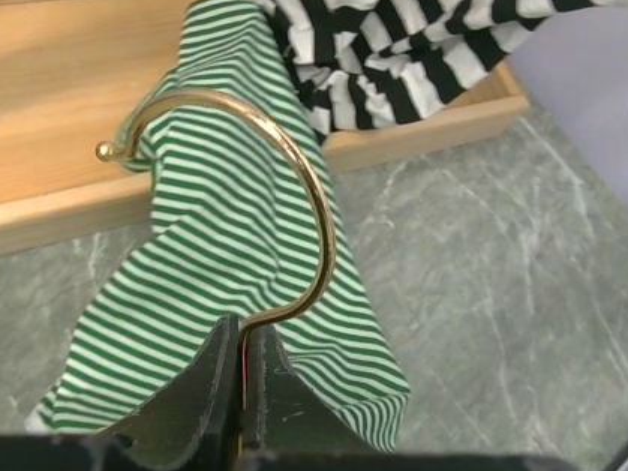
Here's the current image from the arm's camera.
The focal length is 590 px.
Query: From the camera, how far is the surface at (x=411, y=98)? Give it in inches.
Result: 18.0
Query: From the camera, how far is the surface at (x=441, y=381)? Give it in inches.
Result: 19.4
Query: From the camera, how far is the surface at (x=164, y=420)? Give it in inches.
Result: 3.2
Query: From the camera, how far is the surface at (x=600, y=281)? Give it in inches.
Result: 23.5
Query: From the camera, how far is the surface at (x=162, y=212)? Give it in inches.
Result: 15.6
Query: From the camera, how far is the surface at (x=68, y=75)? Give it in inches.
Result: 19.0
